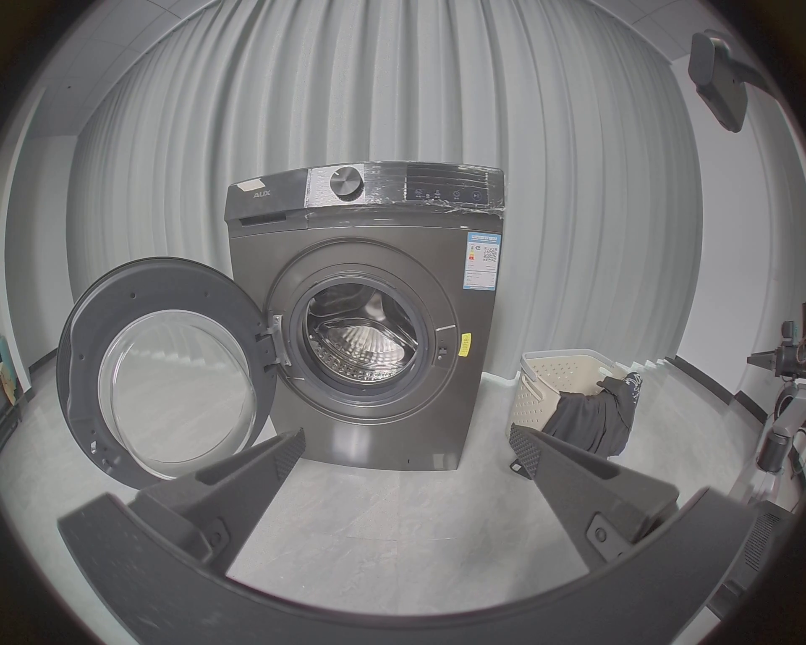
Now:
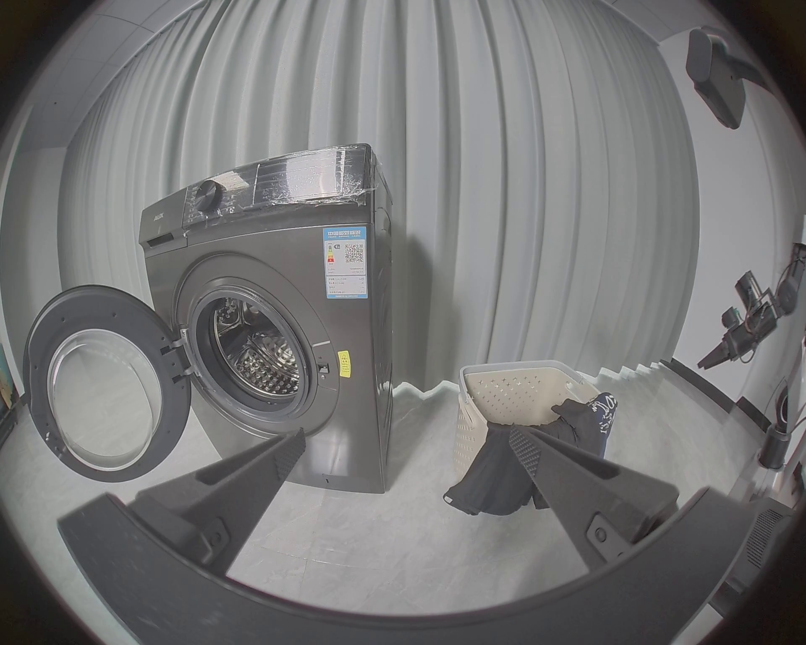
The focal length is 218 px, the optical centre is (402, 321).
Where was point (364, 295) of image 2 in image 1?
[492, 288]
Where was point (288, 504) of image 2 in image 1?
[365, 490]
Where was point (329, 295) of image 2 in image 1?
[465, 286]
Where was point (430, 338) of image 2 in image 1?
hidden
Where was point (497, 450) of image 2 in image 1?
[566, 416]
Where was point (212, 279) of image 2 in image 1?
[334, 264]
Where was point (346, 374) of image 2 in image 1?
[464, 354]
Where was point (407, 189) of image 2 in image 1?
hidden
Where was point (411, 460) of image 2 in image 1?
[470, 440]
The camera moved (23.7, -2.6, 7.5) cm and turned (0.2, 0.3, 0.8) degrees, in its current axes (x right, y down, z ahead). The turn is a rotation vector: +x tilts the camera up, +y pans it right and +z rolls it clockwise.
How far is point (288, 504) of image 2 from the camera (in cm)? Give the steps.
Same point in image 1: (365, 490)
Lens distortion: too large to triangulate
Depth ≈ 49.3 cm
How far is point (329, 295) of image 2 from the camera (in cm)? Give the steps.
Same point in image 1: (465, 286)
Lens distortion: small
Without the rotation = (465, 286) rotated by (-0.2, -0.3, -0.8) degrees = (463, 286)
Shift in x = 463 - 329 = 134 px
Pixels from centre = 463 - 402 = 61 px
Depth = (focal length · move right - pixels from centre · move ahead) / shift = (218 · 23.7 - 61 · 7.5) / 134 = (5166.6 - 457.5) / 134 = 4709.1 / 134 = 35.1 cm
